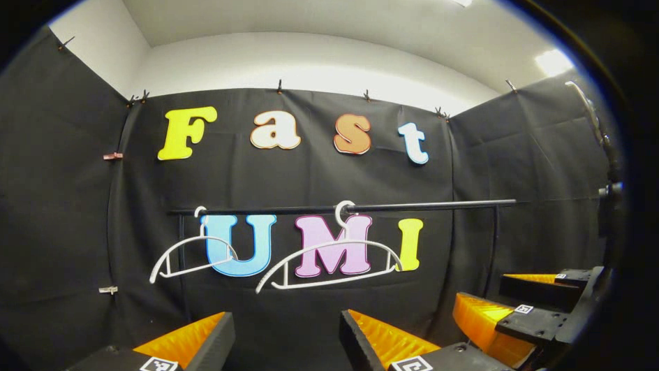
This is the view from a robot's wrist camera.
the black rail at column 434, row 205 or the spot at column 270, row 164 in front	The black rail at column 434, row 205
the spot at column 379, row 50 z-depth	1384 mm
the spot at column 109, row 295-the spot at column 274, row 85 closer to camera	The spot at column 109, row 295
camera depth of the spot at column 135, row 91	902 mm
